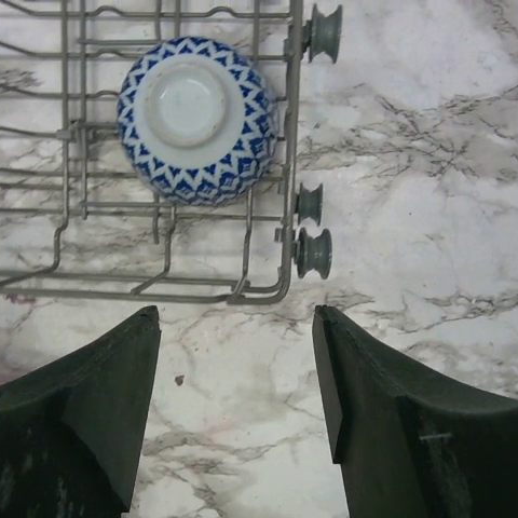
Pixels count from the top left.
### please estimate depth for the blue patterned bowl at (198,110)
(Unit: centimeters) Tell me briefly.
The distance between the lens and the blue patterned bowl at (198,110) is 25.0cm.

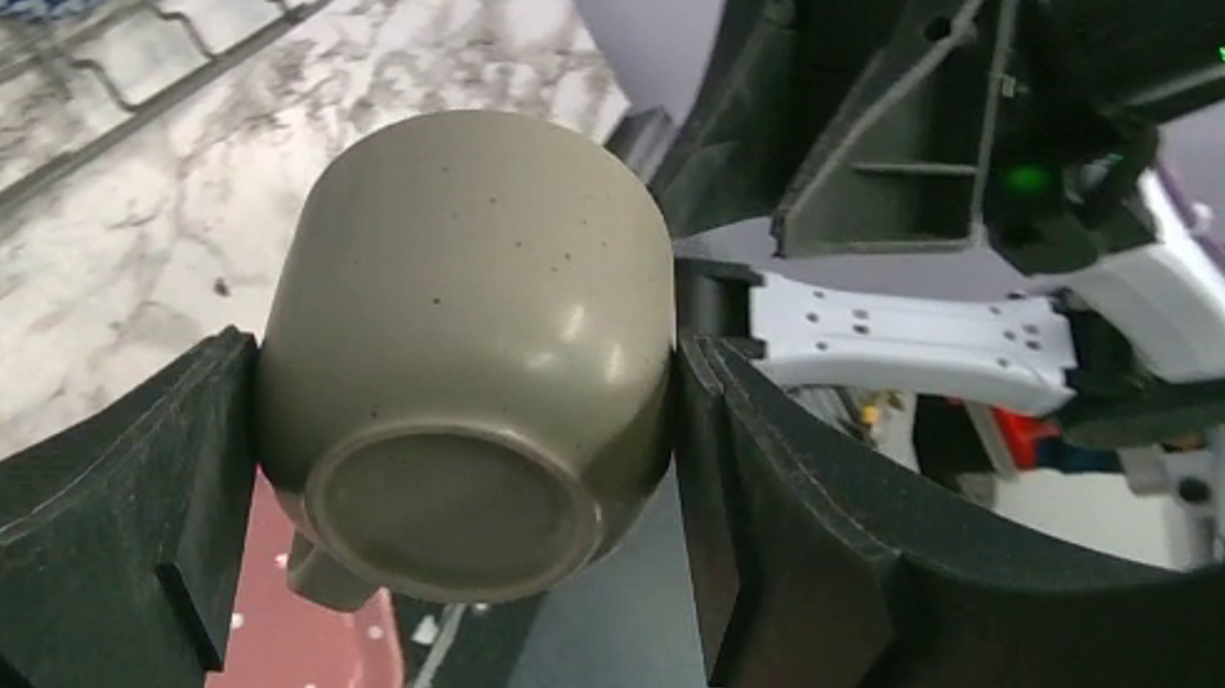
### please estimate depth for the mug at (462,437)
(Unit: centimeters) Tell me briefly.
The distance between the lens and the mug at (462,437) is 11.7cm.

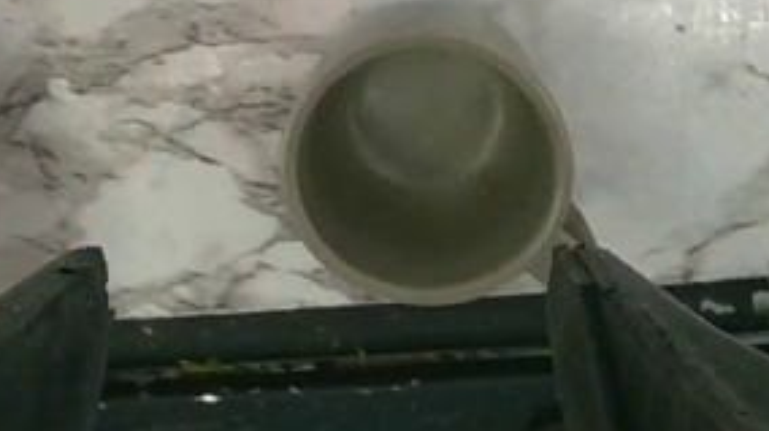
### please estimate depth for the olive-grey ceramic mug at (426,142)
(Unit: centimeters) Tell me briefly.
The distance between the lens and the olive-grey ceramic mug at (426,142) is 29.1cm.

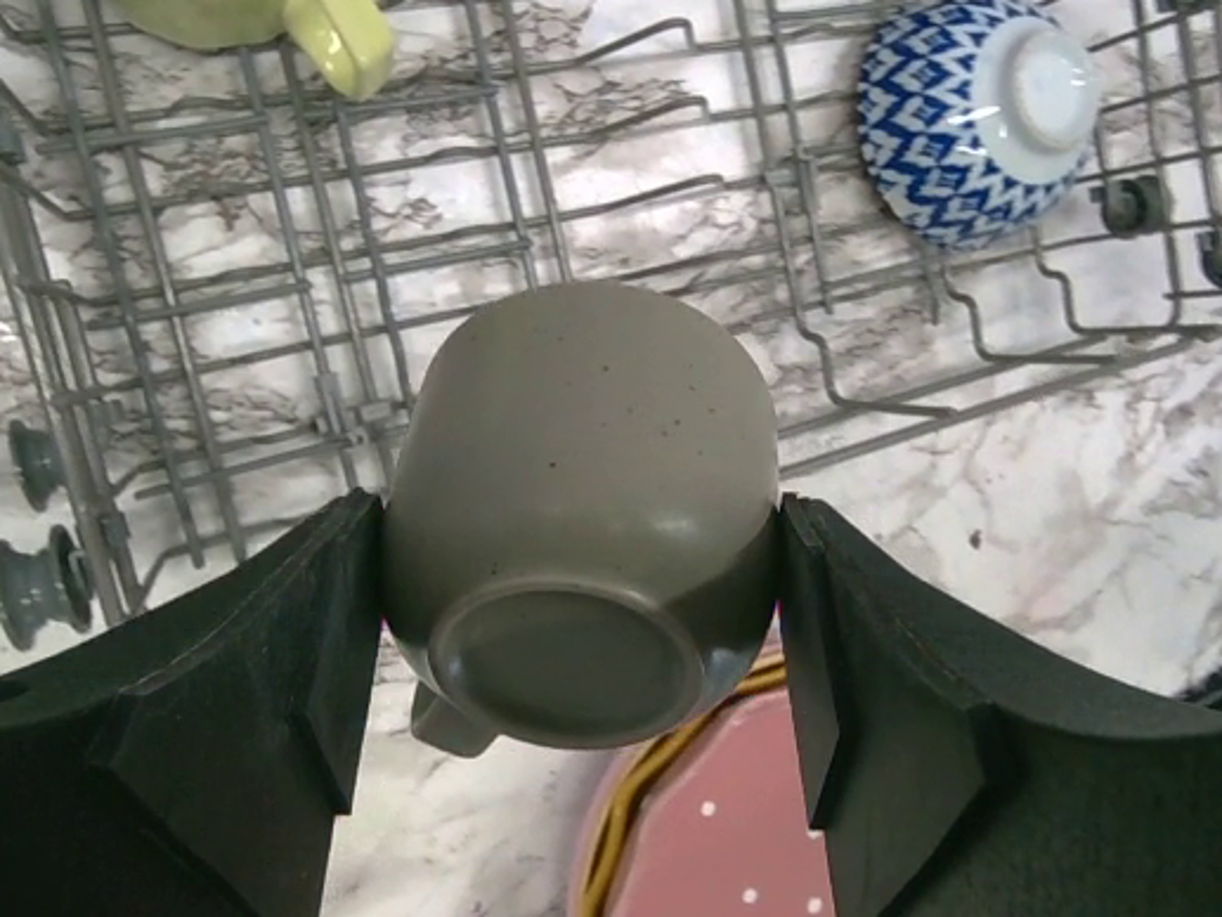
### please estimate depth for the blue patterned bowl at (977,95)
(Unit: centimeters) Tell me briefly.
The distance between the lens and the blue patterned bowl at (977,95) is 37.5cm.

